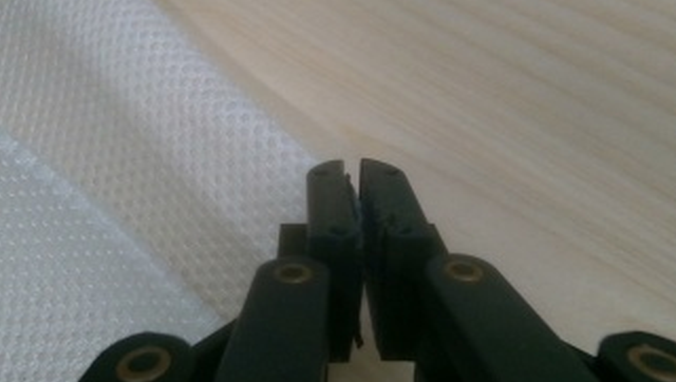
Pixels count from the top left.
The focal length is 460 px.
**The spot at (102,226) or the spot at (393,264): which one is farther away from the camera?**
spot at (102,226)

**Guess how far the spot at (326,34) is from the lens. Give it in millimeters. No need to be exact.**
139

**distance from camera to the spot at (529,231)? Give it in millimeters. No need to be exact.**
125

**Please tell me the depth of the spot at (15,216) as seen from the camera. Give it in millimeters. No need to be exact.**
110

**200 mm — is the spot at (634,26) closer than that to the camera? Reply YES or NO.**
YES

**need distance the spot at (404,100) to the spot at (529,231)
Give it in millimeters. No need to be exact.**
49

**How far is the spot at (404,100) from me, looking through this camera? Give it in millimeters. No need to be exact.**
134

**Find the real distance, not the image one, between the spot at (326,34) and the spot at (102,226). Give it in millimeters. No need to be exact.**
84

